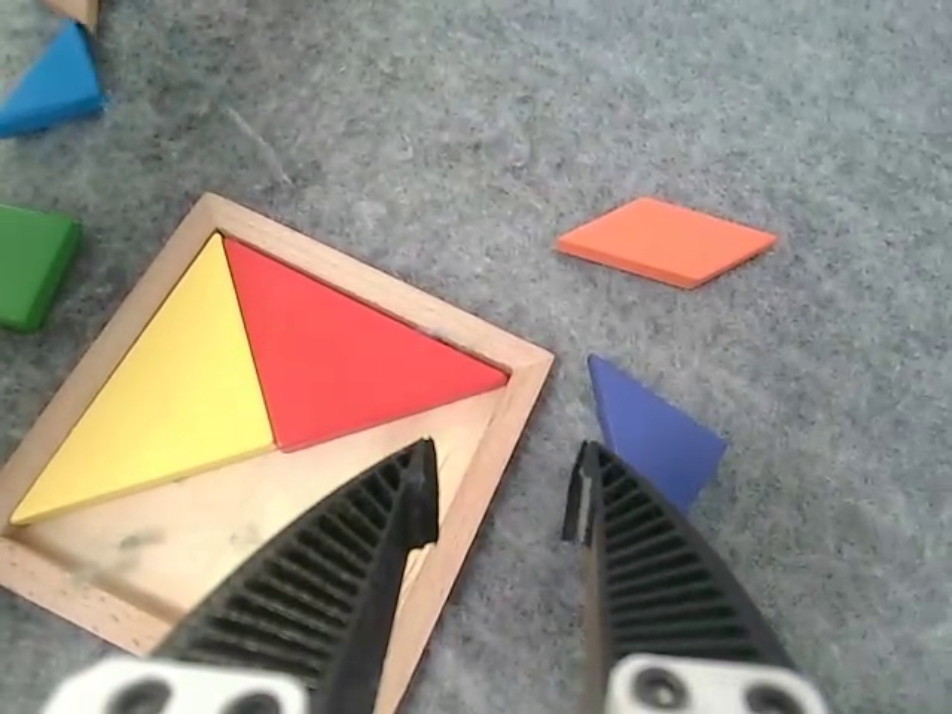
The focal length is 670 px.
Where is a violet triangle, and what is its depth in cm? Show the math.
Pixel: (653, 435)
Endpoints: (594, 394), (709, 479)
Size in the image = √((709 − 594)² + (479 − 394)²) = 143 px
Actual size ≈ 4.1 cm
Distance = focal length × actual size / size in the image = 670 × 4.1 / 143 = 19.2 cm
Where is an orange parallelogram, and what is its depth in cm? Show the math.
Pixel: (665, 240)
Endpoints: (654, 280), (676, 206)
Size in the image = √((676 − 654)² + (280 − 206)²) = 77 px
Actual size ≈ 2.8 cm
Distance = focal length × actual size / size in the image = 670 × 2.8 / 77 = 24.4 cm
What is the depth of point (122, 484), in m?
0.184
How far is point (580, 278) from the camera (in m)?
0.227
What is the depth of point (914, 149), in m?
0.256
